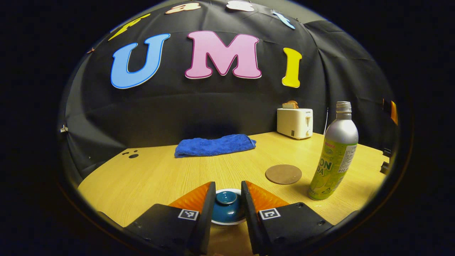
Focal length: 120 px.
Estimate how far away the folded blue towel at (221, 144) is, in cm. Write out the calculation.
Physical span ≈ 31.7 cm
Edges: (175, 149), (256, 142)
Span in the image = sqrt((256 - 175)^2 + (149 - 142)^2) = 81 px
Depth = focal length * physical span / span in the image = 120 * 31.7 / 81 = 47.0 cm
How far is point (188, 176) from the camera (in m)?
0.261
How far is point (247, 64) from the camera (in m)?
0.458
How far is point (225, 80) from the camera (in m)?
0.472
